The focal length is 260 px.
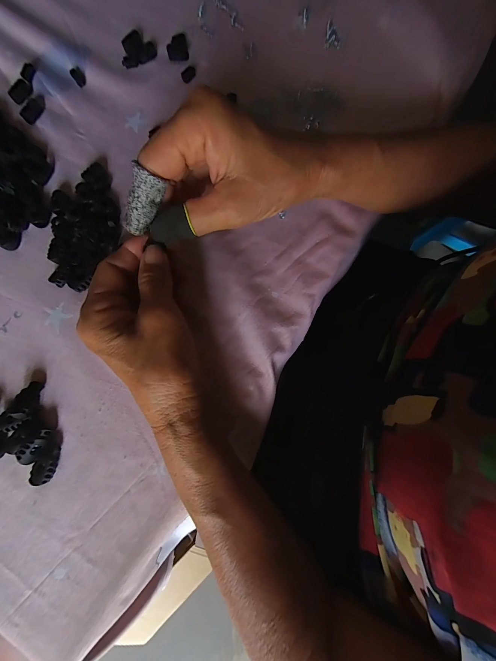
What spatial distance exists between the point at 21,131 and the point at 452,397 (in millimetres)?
422

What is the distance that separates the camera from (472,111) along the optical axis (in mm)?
462

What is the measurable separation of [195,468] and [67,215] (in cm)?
24.9

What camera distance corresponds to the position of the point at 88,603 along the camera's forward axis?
0.190 metres

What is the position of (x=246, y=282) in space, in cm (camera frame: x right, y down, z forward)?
(-0.1, -4.2, 23.2)

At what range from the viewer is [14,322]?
22.9cm

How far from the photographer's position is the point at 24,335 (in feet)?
0.747

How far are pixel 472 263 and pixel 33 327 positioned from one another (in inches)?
13.53

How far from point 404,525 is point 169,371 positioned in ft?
0.485

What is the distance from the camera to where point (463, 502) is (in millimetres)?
111

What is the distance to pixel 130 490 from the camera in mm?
206

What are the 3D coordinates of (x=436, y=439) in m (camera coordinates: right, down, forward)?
(0.092, 0.053, 0.128)

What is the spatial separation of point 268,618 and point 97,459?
15.9cm

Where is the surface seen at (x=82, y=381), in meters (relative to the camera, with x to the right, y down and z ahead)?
(-0.139, 0.043, 0.220)

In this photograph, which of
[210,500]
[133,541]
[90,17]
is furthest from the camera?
[90,17]

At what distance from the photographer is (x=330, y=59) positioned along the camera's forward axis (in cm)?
28.9

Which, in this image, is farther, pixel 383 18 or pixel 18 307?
pixel 383 18

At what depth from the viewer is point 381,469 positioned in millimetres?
159

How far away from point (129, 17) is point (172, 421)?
43.2cm

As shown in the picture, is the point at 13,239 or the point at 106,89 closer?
the point at 13,239

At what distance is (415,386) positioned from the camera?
154mm

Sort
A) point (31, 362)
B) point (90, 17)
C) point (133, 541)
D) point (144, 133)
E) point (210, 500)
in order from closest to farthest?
point (210, 500), point (133, 541), point (31, 362), point (144, 133), point (90, 17)
